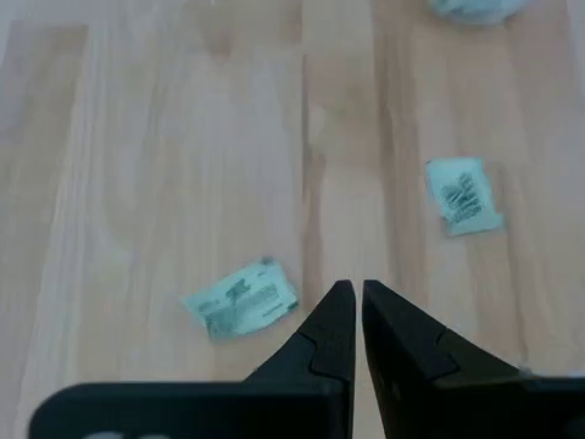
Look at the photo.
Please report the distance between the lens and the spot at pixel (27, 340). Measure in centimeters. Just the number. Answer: 20.7
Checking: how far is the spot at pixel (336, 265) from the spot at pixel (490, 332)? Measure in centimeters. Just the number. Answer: 9.0
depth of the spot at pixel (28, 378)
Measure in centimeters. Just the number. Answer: 20.2
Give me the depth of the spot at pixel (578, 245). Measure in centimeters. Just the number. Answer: 21.6
